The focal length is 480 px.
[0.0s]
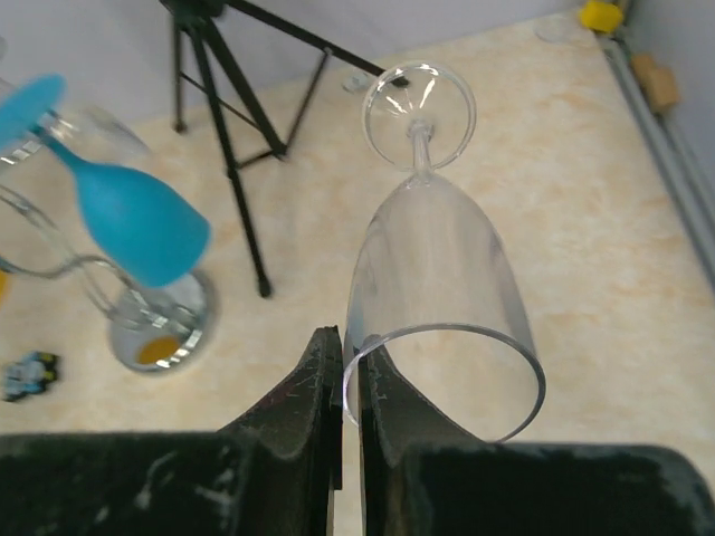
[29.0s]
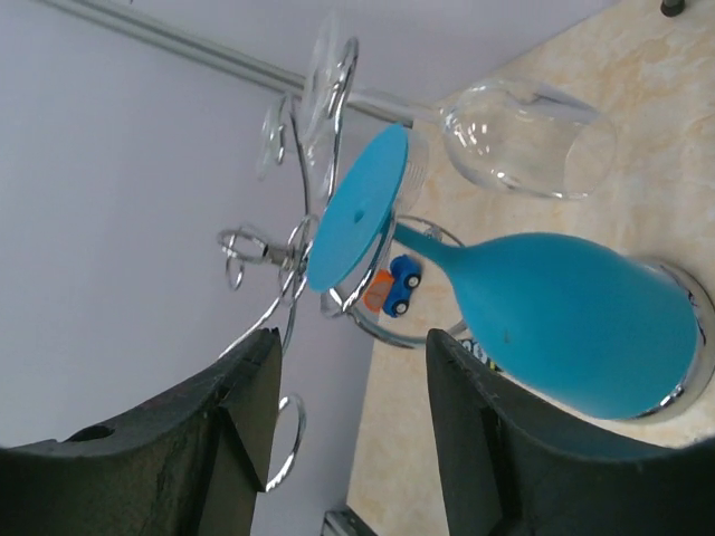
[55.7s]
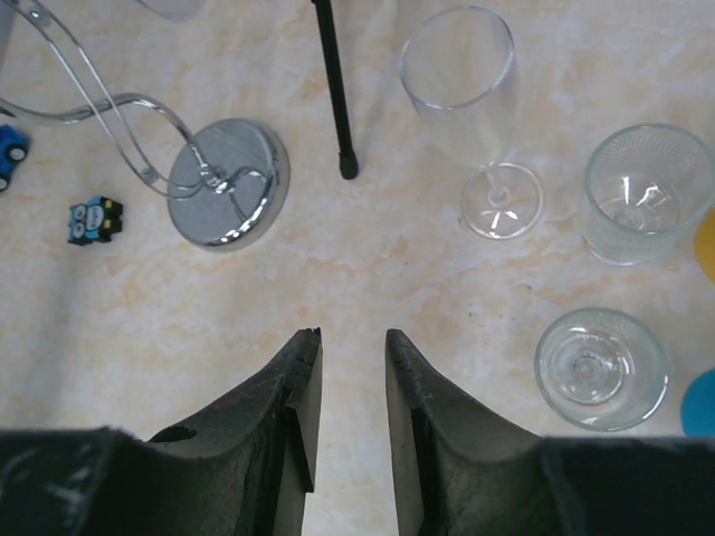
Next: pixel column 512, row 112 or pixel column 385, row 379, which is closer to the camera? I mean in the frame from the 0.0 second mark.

pixel column 385, row 379

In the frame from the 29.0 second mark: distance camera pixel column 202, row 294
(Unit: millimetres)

782

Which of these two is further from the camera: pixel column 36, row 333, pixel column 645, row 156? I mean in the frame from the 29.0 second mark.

pixel column 36, row 333

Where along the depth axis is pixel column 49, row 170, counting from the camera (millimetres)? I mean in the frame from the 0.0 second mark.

796

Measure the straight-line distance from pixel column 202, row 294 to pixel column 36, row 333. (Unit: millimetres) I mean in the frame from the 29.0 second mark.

234

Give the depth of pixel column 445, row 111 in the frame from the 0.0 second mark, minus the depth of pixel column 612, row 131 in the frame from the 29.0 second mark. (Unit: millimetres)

-272

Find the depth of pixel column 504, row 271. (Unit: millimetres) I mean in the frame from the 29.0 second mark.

209

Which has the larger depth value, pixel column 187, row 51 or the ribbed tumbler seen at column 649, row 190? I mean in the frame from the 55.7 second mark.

pixel column 187, row 51

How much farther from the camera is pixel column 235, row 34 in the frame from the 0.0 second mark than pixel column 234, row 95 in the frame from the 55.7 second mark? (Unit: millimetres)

128

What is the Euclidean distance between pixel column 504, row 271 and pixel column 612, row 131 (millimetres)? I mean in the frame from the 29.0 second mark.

368

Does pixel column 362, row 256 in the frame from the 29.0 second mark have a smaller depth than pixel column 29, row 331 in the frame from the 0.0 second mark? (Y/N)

Y

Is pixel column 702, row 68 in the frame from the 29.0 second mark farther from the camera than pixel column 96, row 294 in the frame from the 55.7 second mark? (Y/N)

N

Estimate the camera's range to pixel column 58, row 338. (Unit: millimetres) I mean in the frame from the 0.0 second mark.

654

